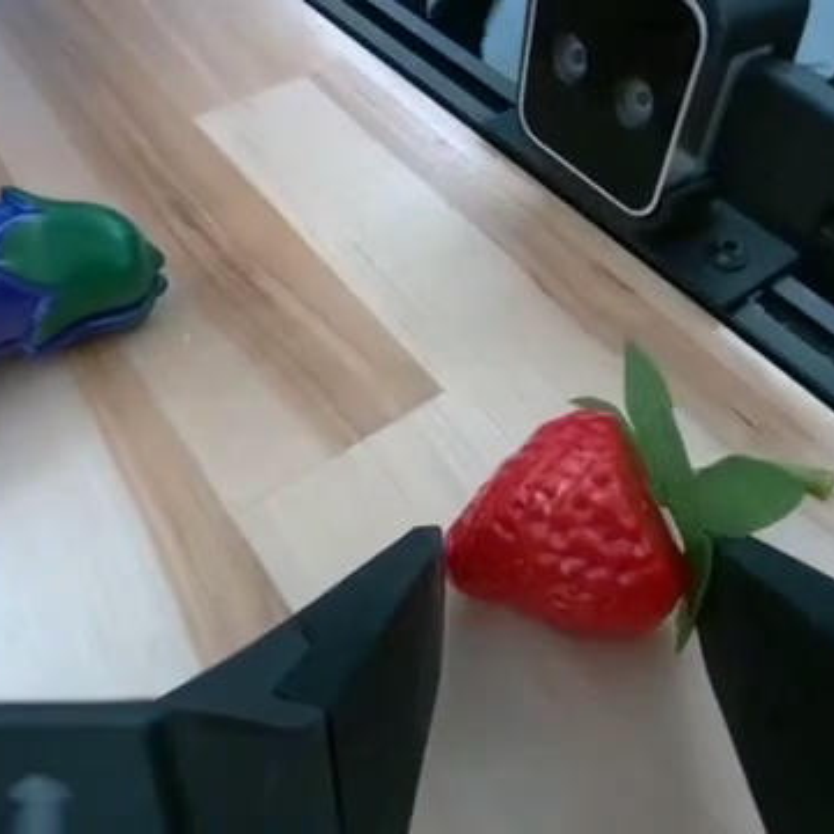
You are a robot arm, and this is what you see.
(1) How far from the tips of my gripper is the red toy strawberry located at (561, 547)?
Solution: 5 millimeters.
